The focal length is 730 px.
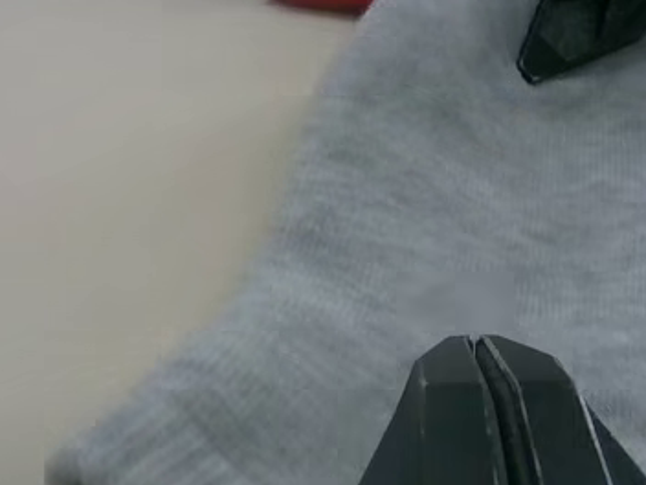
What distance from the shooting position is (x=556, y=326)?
0.365ft

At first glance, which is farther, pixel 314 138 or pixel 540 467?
pixel 314 138

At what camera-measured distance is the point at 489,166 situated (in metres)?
0.141

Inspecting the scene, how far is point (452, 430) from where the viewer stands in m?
0.066

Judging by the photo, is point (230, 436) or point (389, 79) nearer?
point (230, 436)

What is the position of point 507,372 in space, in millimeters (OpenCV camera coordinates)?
(19, 14, 74)

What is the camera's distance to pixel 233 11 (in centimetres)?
25.3

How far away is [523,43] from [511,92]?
0.020m

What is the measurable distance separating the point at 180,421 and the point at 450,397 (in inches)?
1.36

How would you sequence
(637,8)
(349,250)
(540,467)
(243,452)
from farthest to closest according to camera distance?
(637,8)
(349,250)
(243,452)
(540,467)

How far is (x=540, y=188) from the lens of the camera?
138 millimetres

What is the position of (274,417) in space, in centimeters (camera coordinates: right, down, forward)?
(-0.6, 2.2, 9.0)

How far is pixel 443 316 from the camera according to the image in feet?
0.361

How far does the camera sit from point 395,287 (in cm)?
11.4

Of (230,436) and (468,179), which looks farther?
(468,179)

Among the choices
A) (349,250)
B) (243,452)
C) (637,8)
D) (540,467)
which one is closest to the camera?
(540,467)

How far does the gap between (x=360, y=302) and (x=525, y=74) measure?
0.257ft

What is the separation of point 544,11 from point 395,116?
0.055 m

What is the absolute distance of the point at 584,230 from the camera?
0.130 meters

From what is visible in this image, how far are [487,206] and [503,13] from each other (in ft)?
0.200

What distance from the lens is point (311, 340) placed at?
0.331 ft

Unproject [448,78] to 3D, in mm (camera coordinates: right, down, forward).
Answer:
(27, -34, 153)

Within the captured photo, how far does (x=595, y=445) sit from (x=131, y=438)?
0.173 ft
